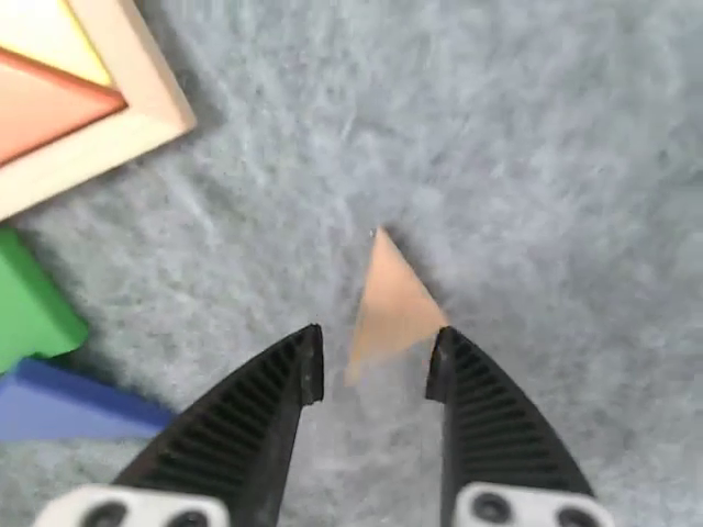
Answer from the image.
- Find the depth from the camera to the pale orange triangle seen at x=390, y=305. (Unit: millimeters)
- The depth is 143 mm.
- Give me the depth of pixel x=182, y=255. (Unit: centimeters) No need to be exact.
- Around 13 cm.
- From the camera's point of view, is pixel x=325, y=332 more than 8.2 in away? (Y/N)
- N
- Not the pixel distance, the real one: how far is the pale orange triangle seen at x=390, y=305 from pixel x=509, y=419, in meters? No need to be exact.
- The distance is about 0.05 m.
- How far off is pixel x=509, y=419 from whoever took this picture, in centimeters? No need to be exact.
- Depth: 10 cm.
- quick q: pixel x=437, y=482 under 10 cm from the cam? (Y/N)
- N
